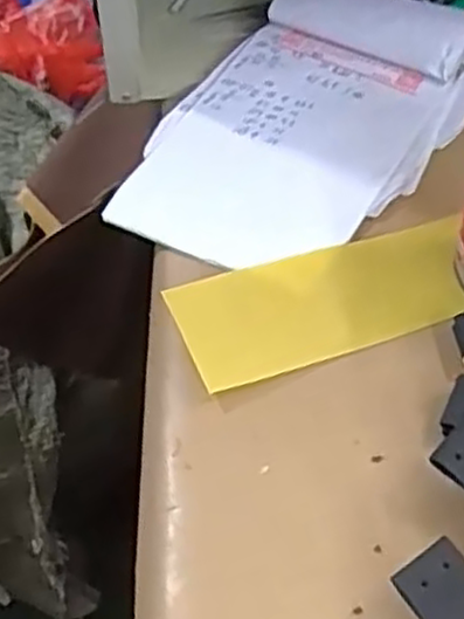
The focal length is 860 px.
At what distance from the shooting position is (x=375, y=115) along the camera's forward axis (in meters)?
0.507

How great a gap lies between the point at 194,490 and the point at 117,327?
0.319 m

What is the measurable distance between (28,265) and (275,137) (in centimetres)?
21.1

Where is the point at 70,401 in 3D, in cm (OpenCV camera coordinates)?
(-15.7, 9.0, 84.1)

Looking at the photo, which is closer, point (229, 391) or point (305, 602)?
point (305, 602)

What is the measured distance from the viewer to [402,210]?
473 millimetres

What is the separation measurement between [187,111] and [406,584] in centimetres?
30.3

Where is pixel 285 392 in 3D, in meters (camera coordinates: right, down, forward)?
(0.025, 0.038, 0.396)

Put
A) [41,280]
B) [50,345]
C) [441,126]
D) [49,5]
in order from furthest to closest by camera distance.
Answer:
[49,5]
[50,345]
[41,280]
[441,126]

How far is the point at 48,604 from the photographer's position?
91.7cm

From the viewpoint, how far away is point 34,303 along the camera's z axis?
634mm

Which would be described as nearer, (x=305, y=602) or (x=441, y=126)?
(x=305, y=602)

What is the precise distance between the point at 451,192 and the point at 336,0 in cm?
15.5

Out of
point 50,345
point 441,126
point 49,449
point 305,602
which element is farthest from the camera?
point 49,449

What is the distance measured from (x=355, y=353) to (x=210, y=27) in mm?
294

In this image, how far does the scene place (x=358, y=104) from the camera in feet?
1.684

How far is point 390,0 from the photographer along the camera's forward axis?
1.782ft

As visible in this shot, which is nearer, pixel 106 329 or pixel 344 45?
pixel 344 45

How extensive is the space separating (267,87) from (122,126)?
0.174 meters

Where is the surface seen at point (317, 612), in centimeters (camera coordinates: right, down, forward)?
(3.3, 11.7, 33.6)

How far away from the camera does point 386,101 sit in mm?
513

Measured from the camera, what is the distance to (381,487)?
36.9 cm

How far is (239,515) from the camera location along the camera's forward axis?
36.2cm
